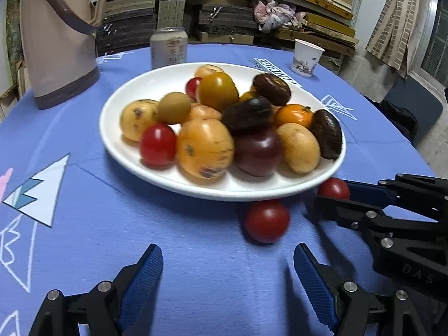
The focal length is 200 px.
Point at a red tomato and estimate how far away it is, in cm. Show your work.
Pixel: (268, 218)
Edges: (244, 221), (289, 221)
Apparent span = 289 - 244 = 45 px
Real span: about 2.9 cm
Depth = focal length * real span / apparent span = 200 * 2.9 / 45 = 12.9 cm
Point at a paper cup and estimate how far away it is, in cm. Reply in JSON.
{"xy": [307, 53], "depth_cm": 34.1}
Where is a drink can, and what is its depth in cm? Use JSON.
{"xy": [169, 42], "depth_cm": 23.7}
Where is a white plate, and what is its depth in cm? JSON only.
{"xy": [235, 185], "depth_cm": 15.3}
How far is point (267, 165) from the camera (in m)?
0.14
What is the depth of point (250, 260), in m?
0.13
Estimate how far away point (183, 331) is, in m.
0.10
